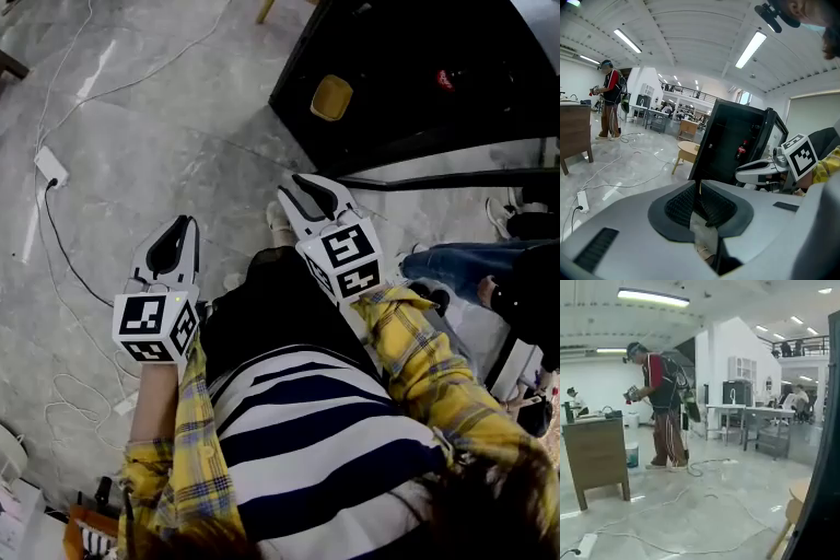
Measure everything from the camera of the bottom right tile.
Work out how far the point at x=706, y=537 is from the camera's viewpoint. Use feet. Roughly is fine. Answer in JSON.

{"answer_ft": 3}

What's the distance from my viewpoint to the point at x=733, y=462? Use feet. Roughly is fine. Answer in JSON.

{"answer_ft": 8}

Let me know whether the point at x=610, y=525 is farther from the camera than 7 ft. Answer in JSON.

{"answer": false}

